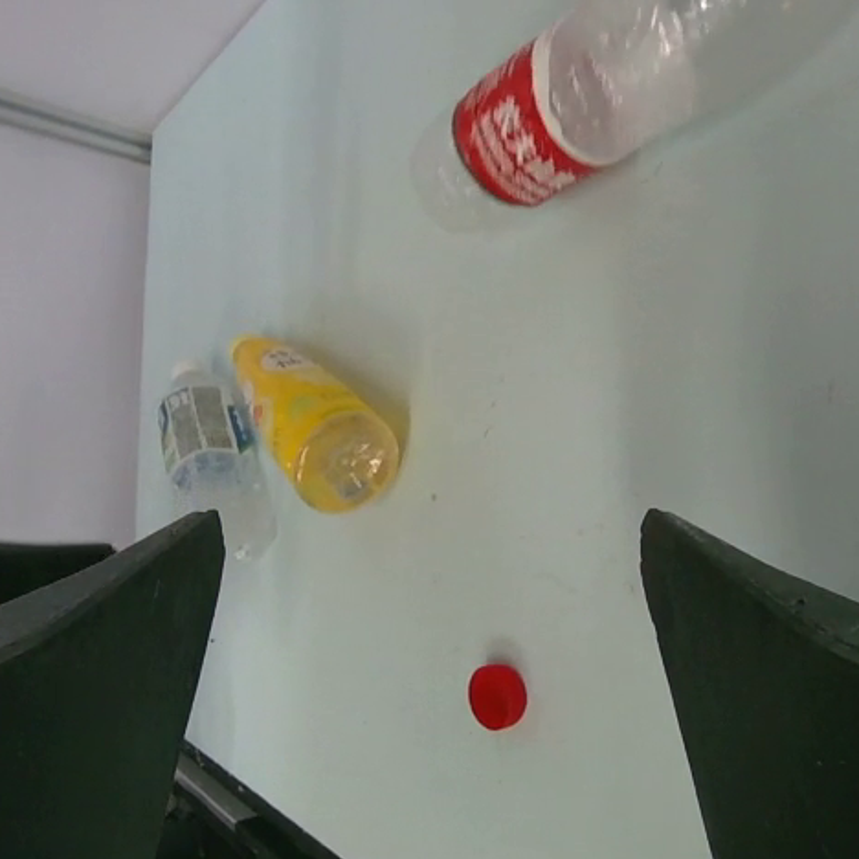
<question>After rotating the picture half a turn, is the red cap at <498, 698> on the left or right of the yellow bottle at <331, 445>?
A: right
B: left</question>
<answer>B: left</answer>
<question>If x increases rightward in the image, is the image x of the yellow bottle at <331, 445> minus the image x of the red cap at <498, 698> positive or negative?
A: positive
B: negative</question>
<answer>B: negative</answer>
